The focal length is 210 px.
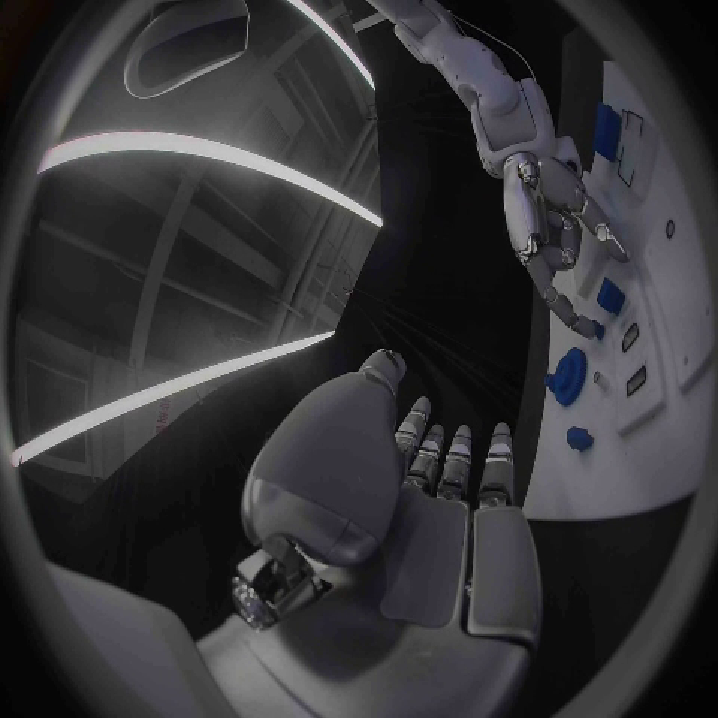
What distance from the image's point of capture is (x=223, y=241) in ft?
5.569

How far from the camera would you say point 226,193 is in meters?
1.641

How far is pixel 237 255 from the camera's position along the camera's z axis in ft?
6.153

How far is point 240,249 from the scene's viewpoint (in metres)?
1.881

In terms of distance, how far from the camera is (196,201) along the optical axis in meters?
1.411

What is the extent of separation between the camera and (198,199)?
141.6 cm
